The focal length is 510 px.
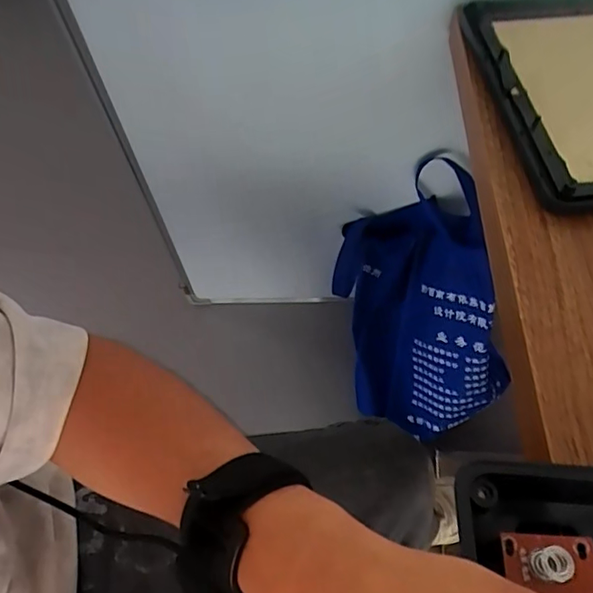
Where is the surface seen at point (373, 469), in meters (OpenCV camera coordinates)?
(0.072, 0.164, 0.480)

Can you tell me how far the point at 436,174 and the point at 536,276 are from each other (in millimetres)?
476

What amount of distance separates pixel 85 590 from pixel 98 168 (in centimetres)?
73.9

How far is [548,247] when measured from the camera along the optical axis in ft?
1.179

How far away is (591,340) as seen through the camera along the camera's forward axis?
317 millimetres

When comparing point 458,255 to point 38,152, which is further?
point 38,152

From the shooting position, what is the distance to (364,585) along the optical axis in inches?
7.46

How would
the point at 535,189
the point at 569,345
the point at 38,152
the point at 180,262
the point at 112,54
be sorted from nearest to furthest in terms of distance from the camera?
the point at 569,345 → the point at 535,189 → the point at 112,54 → the point at 38,152 → the point at 180,262

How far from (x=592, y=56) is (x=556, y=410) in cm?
35.4

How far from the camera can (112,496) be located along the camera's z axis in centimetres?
28.9

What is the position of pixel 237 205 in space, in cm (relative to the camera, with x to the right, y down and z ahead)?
(-10.3, -16.0, 89.5)

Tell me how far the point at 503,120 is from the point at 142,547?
0.454m

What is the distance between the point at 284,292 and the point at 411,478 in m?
0.747

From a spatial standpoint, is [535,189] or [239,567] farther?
[535,189]

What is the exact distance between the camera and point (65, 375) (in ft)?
0.932

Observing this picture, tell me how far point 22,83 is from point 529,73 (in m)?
0.819

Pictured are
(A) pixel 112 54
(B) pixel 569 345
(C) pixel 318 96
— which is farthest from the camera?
(A) pixel 112 54

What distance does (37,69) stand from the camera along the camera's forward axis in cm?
81.0

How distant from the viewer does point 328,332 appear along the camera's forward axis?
1.211 metres

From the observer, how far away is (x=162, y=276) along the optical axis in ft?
3.847

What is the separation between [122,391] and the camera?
0.906 feet

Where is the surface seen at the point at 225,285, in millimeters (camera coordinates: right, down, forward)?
(-166, -26, 1181)

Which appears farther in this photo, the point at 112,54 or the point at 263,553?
the point at 112,54
